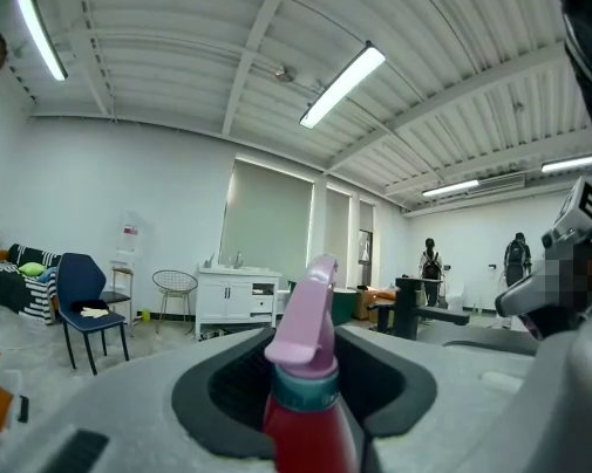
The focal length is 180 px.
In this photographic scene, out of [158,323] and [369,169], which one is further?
[369,169]

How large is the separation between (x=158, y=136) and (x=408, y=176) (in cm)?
480.1

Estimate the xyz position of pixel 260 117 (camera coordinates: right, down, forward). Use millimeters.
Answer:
(-534, -1770, 2342)

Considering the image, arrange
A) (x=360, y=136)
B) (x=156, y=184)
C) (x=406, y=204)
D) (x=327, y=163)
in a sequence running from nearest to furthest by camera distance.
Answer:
1. (x=156, y=184)
2. (x=360, y=136)
3. (x=327, y=163)
4. (x=406, y=204)

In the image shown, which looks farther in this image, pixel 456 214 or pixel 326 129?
pixel 456 214

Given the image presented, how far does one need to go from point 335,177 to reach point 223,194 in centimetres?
241.3

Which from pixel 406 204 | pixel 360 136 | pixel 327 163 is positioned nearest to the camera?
pixel 360 136

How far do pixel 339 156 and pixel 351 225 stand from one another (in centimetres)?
157.6

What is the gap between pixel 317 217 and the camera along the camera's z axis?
3.47 metres

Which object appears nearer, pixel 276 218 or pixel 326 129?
pixel 326 129

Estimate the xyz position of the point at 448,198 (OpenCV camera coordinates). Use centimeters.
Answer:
(404.9, -105.6, 375.8)

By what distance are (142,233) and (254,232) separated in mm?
1680

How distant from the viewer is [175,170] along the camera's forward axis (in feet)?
7.57

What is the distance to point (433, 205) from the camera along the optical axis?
4.14 m

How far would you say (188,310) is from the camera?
2.17 m

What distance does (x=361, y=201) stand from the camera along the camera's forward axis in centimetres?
426.7

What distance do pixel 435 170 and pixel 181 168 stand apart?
15.148ft

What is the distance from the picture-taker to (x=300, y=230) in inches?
130.90

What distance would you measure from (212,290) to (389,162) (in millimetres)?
3678

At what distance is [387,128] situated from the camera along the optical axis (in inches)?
76.80

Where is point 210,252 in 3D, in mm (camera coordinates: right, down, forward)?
(-1273, 230, 2491)

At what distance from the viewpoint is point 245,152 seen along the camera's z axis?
9.425 feet

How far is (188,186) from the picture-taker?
7.862ft
